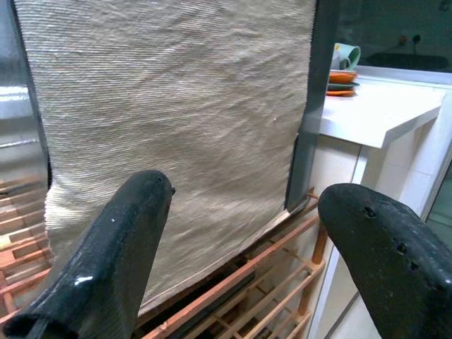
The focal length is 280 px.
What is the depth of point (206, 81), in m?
0.251
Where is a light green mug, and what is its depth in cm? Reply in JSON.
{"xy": [350, 53], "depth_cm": 85.7}
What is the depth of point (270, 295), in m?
0.555
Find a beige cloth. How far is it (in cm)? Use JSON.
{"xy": [187, 90], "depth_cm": 24.0}
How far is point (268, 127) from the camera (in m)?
0.336
